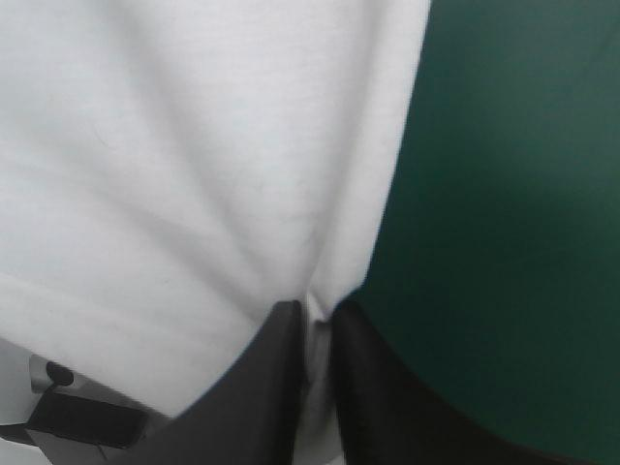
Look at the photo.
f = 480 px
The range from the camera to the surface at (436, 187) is 129 millimeters.
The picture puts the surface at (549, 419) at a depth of 148 millimeters.
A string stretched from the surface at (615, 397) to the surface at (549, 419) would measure 20 millimeters.
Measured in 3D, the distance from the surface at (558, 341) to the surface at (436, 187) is 58 millimeters.
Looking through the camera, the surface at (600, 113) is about 115 millimeters away.
